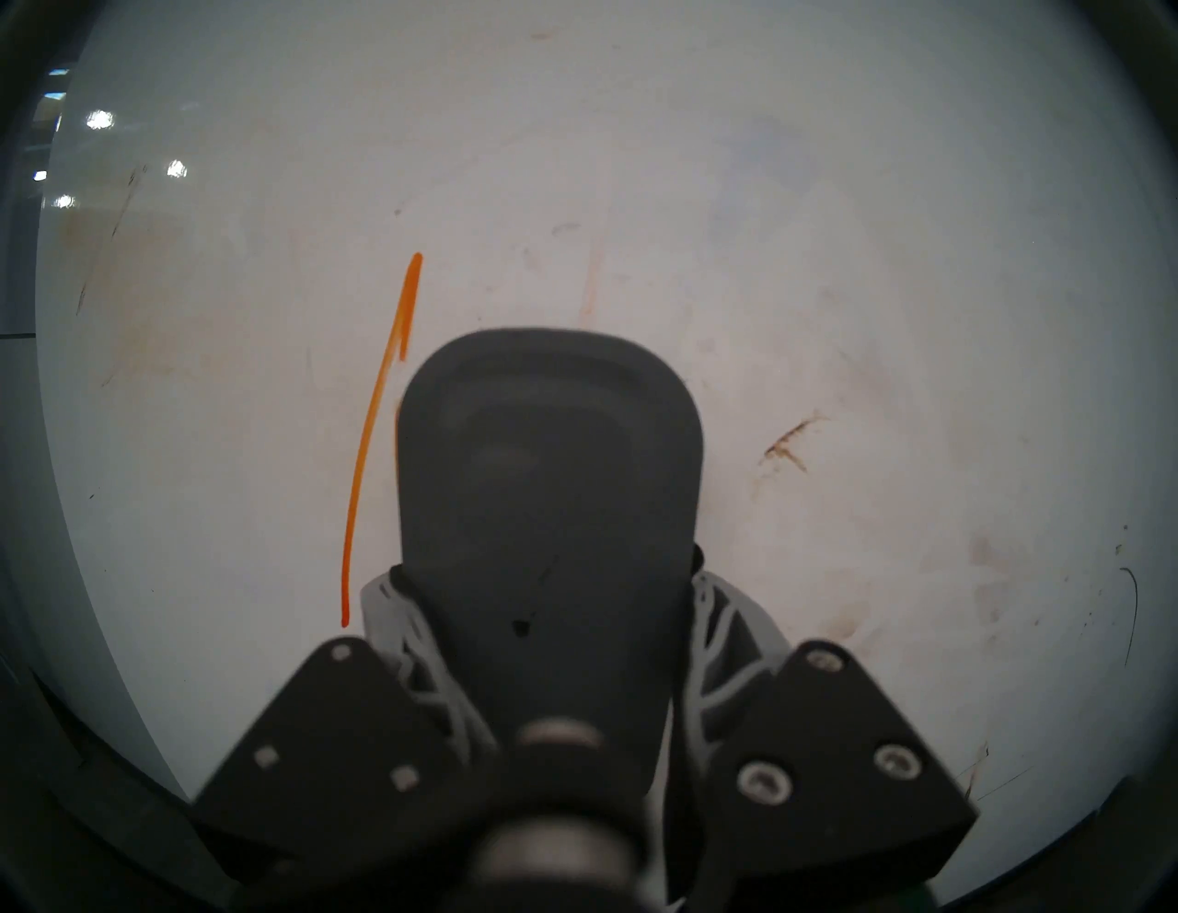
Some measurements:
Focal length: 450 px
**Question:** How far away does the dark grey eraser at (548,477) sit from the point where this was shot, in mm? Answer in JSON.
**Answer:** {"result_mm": 86}

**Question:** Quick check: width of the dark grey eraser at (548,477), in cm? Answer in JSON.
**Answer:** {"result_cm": 6}

